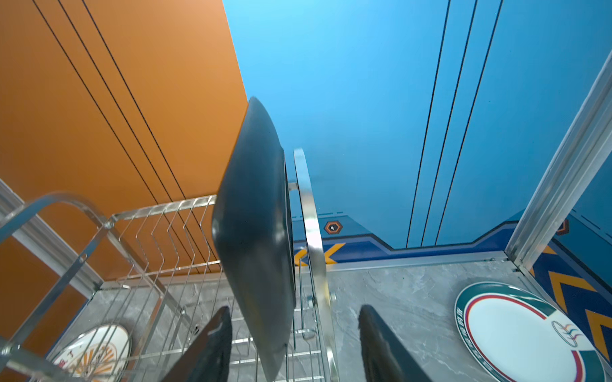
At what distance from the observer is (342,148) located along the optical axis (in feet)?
1.49

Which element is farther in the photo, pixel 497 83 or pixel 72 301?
pixel 72 301

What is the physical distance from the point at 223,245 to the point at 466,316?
1.853 ft

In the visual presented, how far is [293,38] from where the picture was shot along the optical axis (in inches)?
13.62

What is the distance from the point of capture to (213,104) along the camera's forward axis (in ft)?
1.30

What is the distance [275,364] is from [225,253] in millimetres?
120

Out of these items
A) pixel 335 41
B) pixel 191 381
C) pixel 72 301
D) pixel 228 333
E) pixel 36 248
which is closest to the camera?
pixel 191 381

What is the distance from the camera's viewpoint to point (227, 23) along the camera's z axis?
1.090ft

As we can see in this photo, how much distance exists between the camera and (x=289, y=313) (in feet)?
0.51

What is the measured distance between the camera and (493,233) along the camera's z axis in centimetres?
58.8

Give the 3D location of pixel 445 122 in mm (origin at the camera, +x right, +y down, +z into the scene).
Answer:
(255, -118, 428)

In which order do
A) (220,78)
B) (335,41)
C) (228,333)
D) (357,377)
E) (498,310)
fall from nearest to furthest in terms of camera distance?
(228,333) < (335,41) < (220,78) < (357,377) < (498,310)

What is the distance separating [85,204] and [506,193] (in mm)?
763

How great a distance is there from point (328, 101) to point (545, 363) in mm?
571

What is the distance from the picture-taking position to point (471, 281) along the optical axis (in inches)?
21.42

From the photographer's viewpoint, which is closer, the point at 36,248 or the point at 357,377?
the point at 357,377

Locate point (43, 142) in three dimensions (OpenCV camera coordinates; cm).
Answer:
(-53.5, -9.2, 43.1)

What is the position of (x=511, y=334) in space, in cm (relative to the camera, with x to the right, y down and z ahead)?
(39.0, 25.7, 45.5)

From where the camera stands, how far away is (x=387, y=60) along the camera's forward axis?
36.8cm

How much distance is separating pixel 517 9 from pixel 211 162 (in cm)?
55.0

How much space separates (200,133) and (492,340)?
66.9 cm

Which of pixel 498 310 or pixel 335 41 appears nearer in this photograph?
pixel 335 41

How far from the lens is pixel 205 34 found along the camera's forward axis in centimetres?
33.9
